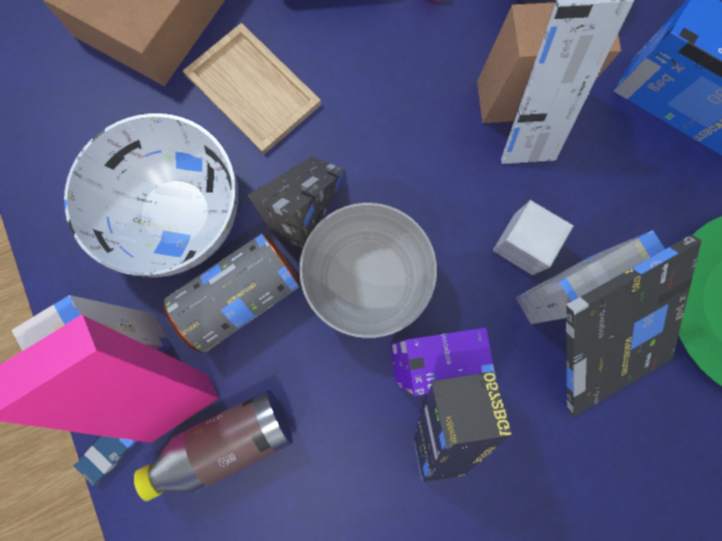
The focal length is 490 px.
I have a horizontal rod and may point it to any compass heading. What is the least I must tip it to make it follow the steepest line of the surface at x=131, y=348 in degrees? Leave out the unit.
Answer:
90
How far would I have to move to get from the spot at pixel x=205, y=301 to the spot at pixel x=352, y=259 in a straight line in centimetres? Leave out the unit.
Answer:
15.7
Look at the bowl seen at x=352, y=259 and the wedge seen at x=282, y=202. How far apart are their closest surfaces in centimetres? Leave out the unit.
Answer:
0.7
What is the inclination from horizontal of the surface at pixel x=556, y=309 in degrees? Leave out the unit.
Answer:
90
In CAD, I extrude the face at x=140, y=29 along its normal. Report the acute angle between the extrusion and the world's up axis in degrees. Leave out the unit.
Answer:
0
